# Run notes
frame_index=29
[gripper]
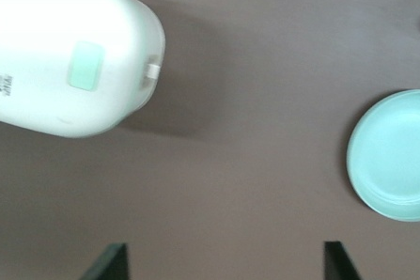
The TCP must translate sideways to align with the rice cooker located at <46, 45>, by 7.1 inches to the left.
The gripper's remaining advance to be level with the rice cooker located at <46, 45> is 7.4 inches.
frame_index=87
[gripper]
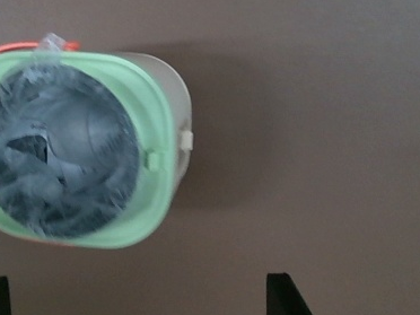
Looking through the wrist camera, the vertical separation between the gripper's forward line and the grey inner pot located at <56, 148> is 0.5 inches up.
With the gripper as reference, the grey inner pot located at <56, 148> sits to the left.
